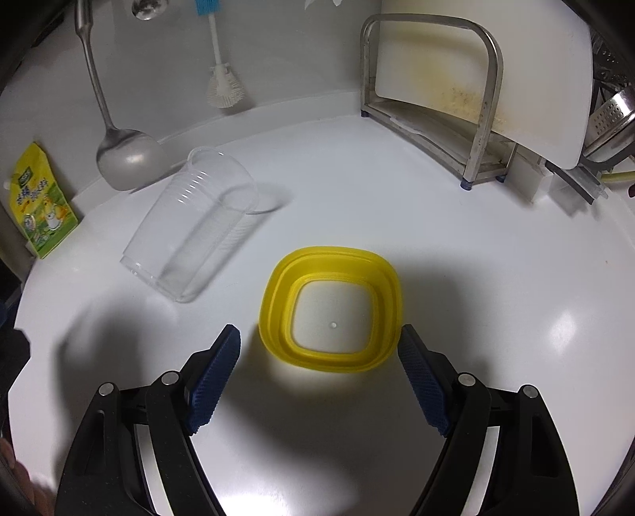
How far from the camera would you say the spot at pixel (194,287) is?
15.4 cm or so.
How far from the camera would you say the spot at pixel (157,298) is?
15.0 cm or so.
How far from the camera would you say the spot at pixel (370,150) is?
24.8 cm or so.
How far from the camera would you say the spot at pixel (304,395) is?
11.1 cm or so.
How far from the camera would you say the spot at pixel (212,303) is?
14.6 cm or so.
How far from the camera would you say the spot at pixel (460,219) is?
17.7 cm or so.
